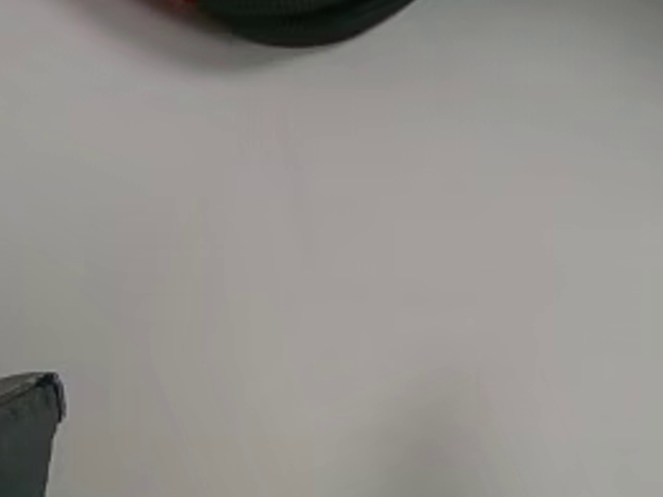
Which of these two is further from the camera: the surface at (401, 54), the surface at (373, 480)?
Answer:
the surface at (401, 54)
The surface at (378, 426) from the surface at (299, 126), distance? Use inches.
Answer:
3.1in
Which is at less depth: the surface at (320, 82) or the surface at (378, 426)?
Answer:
the surface at (378, 426)
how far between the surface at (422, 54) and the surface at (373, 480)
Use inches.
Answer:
4.7in
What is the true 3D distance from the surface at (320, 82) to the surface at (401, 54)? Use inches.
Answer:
0.9in
